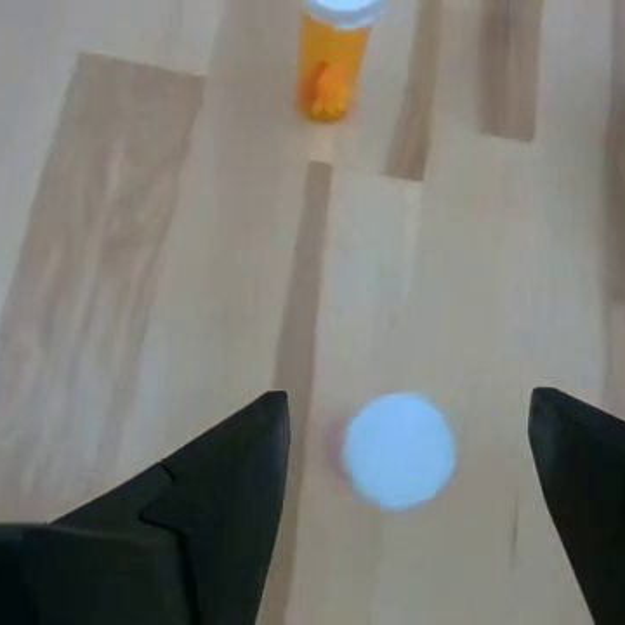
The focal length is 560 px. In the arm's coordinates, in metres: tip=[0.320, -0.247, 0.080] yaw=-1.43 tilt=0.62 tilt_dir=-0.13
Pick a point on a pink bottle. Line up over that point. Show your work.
Pink bottle: at (398, 453)
Going straight down, the gripper lands at: (383, 423)
Offset right in the image ≈ 0.003 m
Offset up in the image ≈ -0.007 m
Image right, in the arm's axes = (cos(yaw), sin(yaw)) = (cos(-1.43), sin(-1.43)) = (0.140, -0.990)
Image up, in the arm's axes = (-sin(yaw), cos(yaw)) = (0.990, 0.140)
Move = offset right * image right + offset up * image up = 0.003 * (0.140, -0.990) + (-0.007) * (0.990, 0.140) = (-0.007, -0.004) m
New position = tip + move = (0.320, -0.247) + (-0.007, -0.004) = (0.313, -0.251) m
Length of the move = sqrt((-0.007)^2 + (-0.004)^2) = 0.008 m
Lined up already (within 0.02 m)? 0.008 < 0.02, so yes
